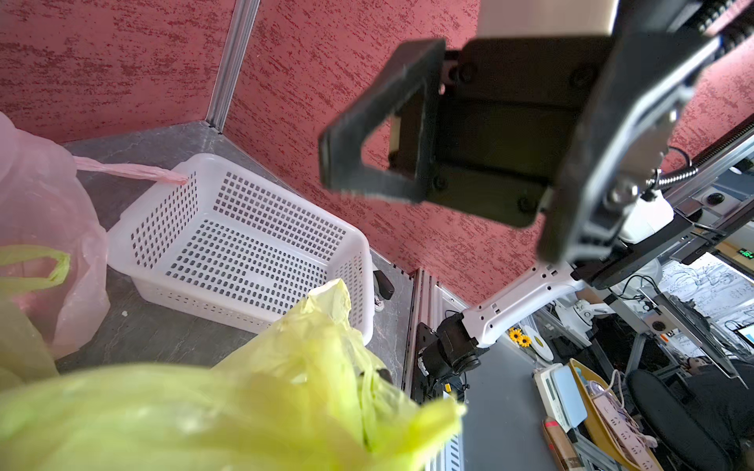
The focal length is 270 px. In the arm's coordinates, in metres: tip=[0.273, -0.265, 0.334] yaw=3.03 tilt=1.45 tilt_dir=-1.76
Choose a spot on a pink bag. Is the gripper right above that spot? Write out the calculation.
Pink bag: pixel (74, 305)
Spot straight below the gripper: below the picture
Error right in the picture: about -0.182 m
Error up in the picture: about 0.114 m
Picture right, in the arm's axes = (cos(yaw), sin(yaw)) = (cos(3.03), sin(3.03)) = (-0.994, 0.111)
Picture up, in the arm's axes = (-sin(yaw), cos(yaw)) = (-0.111, -0.994)
Move = error right * picture right + error up * picture up = -0.182 * (-0.994, 0.111) + 0.114 * (-0.111, -0.994) = (0.168, -0.134) m
Target = tip + move = (0.273, -0.265) + (0.168, -0.134) = (0.441, -0.399) m
Length of the move = sqrt(0.168^2 + (-0.134)^2) = 0.215 m
Lined up (within 0.02 m)? 0.215 >= 0.02, so no
